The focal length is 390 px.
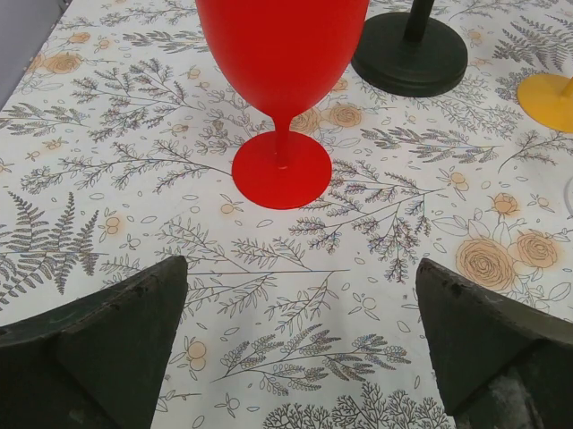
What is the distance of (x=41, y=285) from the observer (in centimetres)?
24.4

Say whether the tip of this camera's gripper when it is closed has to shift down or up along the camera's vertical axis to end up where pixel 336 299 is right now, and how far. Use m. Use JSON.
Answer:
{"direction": "down", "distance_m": 0.033}

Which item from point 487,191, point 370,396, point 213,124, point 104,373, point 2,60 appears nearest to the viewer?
point 104,373

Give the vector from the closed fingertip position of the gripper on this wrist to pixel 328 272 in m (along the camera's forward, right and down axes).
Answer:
(0.099, 0.023, 0.017)

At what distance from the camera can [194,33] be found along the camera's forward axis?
0.384 meters

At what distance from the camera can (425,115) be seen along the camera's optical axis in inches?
12.75

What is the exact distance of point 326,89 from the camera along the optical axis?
7.79 inches

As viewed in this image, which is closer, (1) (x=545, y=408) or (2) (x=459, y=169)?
(1) (x=545, y=408)

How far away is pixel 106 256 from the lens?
0.837 feet

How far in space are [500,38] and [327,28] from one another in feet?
1.047

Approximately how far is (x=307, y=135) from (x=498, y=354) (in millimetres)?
248

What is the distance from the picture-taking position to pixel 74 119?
12.65 inches

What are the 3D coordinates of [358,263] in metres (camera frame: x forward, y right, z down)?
(0.251, 0.047, 0.032)

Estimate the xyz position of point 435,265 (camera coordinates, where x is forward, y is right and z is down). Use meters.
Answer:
(0.131, 0.052, 0.018)

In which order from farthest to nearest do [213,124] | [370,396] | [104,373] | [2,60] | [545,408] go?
[2,60] → [213,124] → [370,396] → [104,373] → [545,408]

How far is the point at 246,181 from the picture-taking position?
0.933 feet

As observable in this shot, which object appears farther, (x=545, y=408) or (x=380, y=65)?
(x=380, y=65)

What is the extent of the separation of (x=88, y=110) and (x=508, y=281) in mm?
347

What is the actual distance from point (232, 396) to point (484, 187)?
0.228 m

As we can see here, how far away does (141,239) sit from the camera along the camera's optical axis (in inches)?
10.29

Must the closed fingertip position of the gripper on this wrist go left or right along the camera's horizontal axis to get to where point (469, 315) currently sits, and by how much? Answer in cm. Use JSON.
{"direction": "right", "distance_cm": 4.4}

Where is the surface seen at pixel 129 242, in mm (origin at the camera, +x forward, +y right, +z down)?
(260, -104, 19)

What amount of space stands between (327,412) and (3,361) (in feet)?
0.582

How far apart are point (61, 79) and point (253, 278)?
260 millimetres

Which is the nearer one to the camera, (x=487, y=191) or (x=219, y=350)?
(x=219, y=350)

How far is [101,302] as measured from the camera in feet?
0.325

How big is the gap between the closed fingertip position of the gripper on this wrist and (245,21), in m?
0.099
